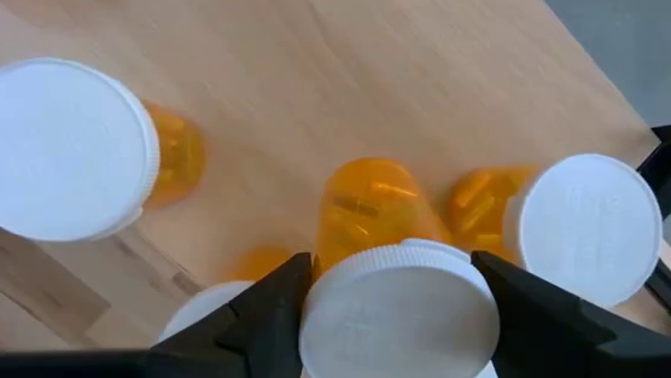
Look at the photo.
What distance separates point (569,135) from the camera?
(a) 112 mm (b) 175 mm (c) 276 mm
(b) 175 mm

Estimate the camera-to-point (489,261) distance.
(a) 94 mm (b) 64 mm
(a) 94 mm

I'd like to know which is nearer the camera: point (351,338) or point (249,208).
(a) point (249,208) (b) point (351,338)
(b) point (351,338)

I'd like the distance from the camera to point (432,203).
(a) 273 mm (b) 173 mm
(b) 173 mm

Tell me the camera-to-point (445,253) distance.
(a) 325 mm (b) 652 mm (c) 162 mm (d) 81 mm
(d) 81 mm

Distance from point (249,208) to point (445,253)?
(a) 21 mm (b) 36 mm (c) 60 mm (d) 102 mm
(d) 102 mm

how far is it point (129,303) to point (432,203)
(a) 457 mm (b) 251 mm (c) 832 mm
(b) 251 mm

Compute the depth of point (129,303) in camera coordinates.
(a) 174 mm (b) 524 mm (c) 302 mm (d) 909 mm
(c) 302 mm

